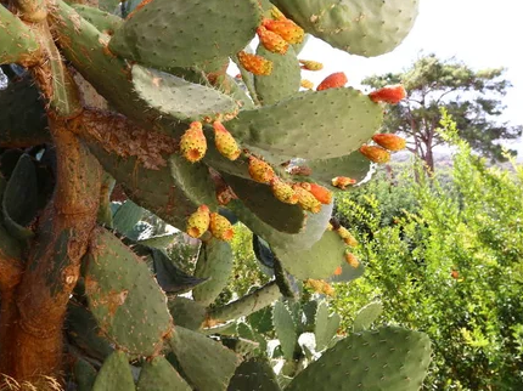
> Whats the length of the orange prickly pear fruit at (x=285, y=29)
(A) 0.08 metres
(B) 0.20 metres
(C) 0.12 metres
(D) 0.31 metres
A
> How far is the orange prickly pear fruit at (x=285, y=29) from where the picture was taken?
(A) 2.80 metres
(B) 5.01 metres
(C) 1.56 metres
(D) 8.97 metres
C
